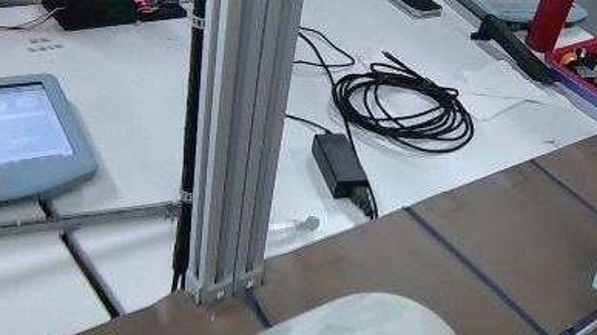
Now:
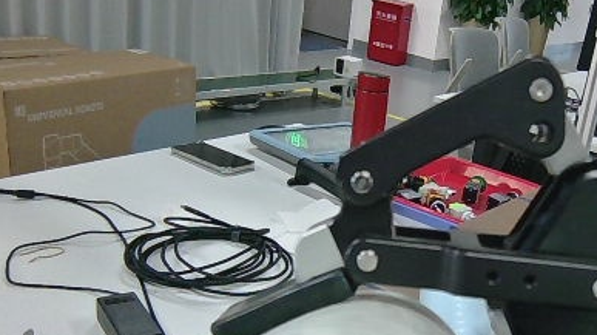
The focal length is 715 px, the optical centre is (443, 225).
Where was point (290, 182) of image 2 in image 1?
[473, 36]
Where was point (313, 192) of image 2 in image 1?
[494, 50]
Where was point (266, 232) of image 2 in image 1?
[452, 90]
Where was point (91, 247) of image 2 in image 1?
[302, 77]
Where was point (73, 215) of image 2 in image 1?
hidden
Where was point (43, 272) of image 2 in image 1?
hidden
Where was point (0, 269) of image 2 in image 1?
hidden
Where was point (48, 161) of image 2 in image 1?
out of view
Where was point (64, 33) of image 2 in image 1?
out of view
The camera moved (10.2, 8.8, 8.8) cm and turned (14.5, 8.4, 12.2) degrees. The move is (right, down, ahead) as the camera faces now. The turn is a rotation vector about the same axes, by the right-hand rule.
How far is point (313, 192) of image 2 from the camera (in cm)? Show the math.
In image 1: (494, 50)
Lens distortion: small
Corrected for the turn = (494, 50) rotated by (-14.5, -8.4, -12.2) degrees = (371, 238)
Parallax in x = 371 - 313 = 58 px
Pixels from centre = 371 - 443 = -72 px
Depth = (focal length · move right - pixels from centre · move ahead) / parallax = (715 · 10.2 - (-72) · 8.8) / 58 = (7293 - (-633.6)) / 58 = 7926.6 / 58 = 136.7 cm
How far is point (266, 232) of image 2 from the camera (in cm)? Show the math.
In image 1: (452, 90)
Lens distortion: small
Corrected for the turn = (452, 90) rotated by (-14.5, -8.4, -12.2) degrees = (338, 283)
Parallax in x = 338 - 266 = 72 px
Pixels from centre = 338 - 443 = -105 px
Depth = (focal length · move right - pixels from centre · move ahead) / parallax = (715 · 10.2 - (-105) · 8.8) / 72 = (7293 - (-924)) / 72 = 8217 / 72 = 114.1 cm
